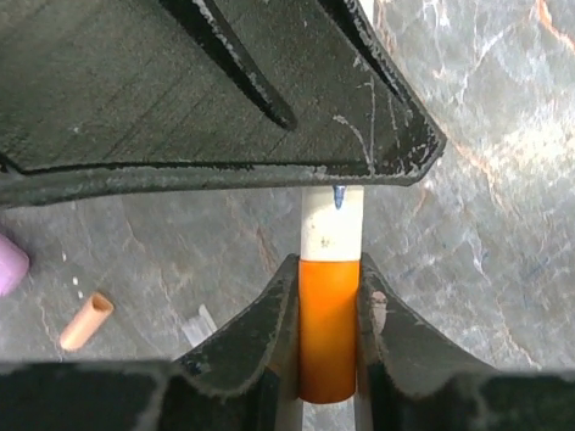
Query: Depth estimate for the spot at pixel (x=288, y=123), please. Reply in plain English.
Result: Judging by eye, the spot at pixel (x=288, y=123) is 9.0 cm from the camera.
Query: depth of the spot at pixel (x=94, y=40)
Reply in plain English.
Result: From the lens, the spot at pixel (x=94, y=40) is about 7.2 cm away.
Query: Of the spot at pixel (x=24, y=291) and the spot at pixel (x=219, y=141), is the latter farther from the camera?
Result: No.
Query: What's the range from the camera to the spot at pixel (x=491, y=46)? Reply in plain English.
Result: The picture puts the spot at pixel (x=491, y=46) at a depth of 20.8 cm.
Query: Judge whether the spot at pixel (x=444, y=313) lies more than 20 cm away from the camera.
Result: Yes.
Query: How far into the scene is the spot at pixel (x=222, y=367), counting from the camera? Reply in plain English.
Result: The spot at pixel (x=222, y=367) is at a depth of 7.6 cm.
